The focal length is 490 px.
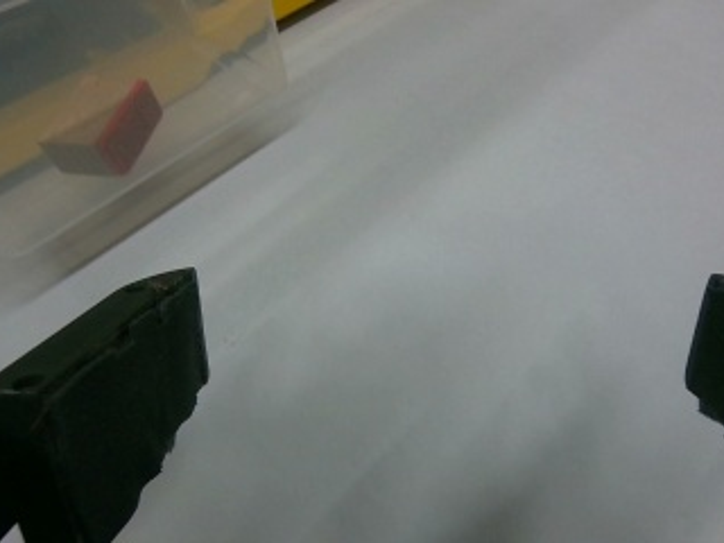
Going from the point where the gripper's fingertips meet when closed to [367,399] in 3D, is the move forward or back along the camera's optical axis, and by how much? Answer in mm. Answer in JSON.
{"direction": "forward", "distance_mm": 34}

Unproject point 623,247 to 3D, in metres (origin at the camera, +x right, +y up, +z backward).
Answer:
(0.093, 0.008, -0.168)

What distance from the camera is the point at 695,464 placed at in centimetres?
12.7

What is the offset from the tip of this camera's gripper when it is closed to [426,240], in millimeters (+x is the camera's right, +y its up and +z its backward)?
(5, 19, -65)

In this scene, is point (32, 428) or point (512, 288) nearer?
point (32, 428)

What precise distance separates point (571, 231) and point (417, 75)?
0.111 m

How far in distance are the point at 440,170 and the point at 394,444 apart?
0.358 ft

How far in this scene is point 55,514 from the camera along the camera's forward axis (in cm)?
6.3

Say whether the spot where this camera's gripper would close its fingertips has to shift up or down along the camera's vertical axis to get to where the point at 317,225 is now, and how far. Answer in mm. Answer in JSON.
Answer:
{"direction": "up", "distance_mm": 25}

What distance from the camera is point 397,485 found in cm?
13.2

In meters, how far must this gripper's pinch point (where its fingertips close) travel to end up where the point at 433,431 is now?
0.047

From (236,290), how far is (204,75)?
0.245 ft

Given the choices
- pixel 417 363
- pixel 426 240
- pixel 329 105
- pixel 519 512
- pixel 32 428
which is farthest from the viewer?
pixel 329 105

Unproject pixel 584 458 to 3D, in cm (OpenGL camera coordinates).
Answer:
(6.2, -5.2, -13.1)

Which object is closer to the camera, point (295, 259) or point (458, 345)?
point (458, 345)

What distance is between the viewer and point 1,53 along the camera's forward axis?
12.5 cm

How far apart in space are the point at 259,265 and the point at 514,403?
0.320 feet

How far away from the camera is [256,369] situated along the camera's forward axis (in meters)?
0.155

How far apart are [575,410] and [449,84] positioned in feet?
0.516

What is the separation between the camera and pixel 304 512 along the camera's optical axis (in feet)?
0.428

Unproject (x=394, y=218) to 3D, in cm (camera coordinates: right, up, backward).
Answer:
(1.3, 2.0, -18.5)

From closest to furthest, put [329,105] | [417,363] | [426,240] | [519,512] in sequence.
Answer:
[519,512] → [417,363] → [426,240] → [329,105]

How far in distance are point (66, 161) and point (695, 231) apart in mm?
213

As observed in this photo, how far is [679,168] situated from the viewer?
7.36 inches

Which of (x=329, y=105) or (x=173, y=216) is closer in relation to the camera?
(x=173, y=216)

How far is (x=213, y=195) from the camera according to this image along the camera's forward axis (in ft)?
0.652

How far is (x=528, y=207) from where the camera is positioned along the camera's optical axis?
0.598 feet
